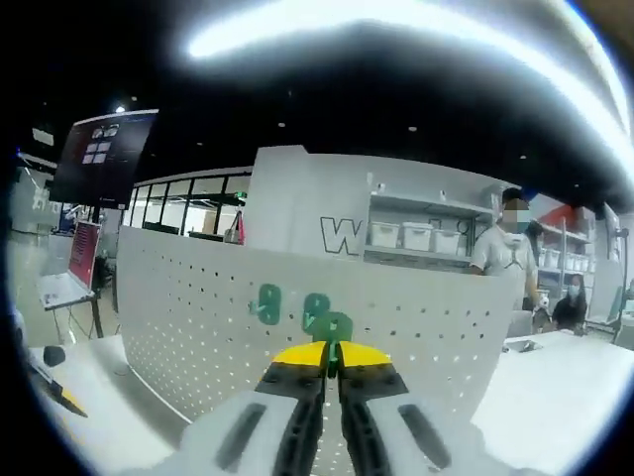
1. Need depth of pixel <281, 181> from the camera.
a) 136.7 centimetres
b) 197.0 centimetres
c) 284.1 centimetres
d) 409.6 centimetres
c)
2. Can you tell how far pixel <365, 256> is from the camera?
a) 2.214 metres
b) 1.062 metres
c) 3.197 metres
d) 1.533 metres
a)
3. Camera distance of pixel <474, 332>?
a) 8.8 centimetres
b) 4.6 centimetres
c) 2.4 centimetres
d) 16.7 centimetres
d)
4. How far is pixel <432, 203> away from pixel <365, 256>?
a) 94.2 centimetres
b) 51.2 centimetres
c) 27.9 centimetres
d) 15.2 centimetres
a)
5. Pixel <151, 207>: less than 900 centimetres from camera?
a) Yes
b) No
a)
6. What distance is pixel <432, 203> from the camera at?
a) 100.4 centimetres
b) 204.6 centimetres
b)
